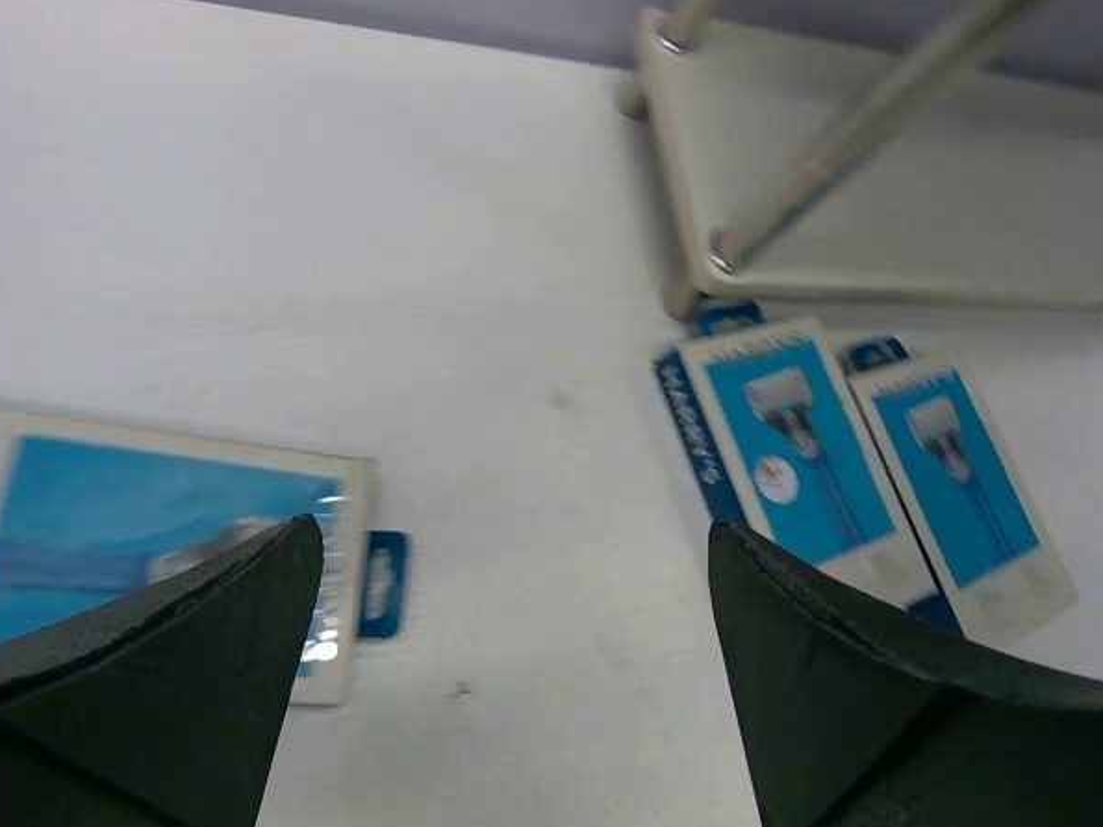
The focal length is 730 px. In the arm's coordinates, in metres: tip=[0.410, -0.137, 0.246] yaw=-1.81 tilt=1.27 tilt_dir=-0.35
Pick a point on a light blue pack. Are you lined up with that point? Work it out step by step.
Light blue pack: pixel (781, 453)
Spot straight below the gripper: (380, 637)
Gap right in the picture ≈ 0.223 m
Gap up in the picture ≈ 0.115 m
Picture right, in the arm's axes = (cos(yaw), sin(yaw)) = (cos(-1.81), sin(-1.81)) = (-0.237, -0.972)
Picture up, in the arm's axes = (-sin(yaw), cos(yaw)) = (0.972, -0.237)
Move = gap right × picture right + gap up × picture up = 0.223 × (-0.237, -0.972) + 0.115 × (0.972, -0.237) = (0.059, -0.244) m
Goal = tip + move = (0.410, -0.137) + (0.059, -0.244) = (0.469, -0.381) m
Distance to move = √(0.059² + (-0.244)²) = 0.251 m
Lined up (within 0.02 m)? 0.251 ≥ 0.02, so no
